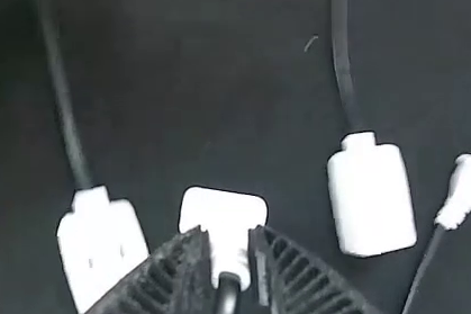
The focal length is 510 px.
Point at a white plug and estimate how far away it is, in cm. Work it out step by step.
Pixel: (371, 204)
Edges: (358, 132), (380, 253)
Size in the image = √((380 − 358)² + (253 − 132)²) = 123 px
True size ≈ 5.8 cm
Depth = focal length × true size / size in the image = 510 × 5.8 / 123 = 24.0 cm
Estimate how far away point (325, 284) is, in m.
0.111
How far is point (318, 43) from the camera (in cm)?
24.6
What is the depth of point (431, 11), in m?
0.270
